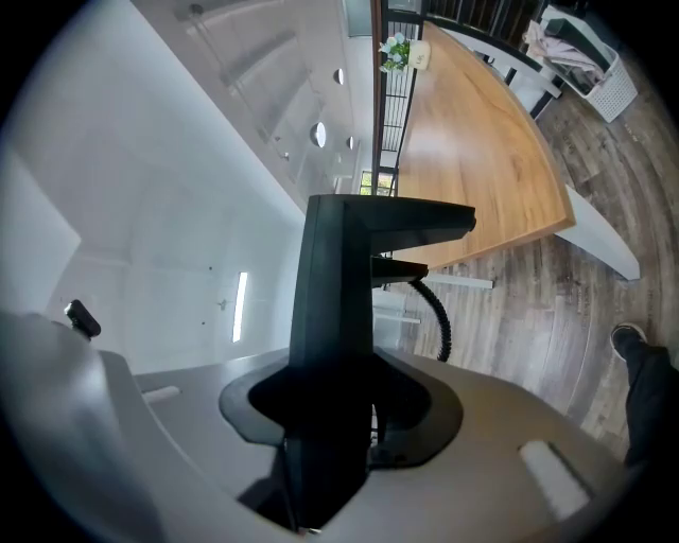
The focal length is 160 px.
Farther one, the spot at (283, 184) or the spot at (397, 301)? the spot at (397, 301)
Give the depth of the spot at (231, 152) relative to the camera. around 1.30 m
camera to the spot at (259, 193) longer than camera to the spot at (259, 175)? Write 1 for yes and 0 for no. 1
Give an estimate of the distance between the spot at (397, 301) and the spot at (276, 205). around 3.04 m
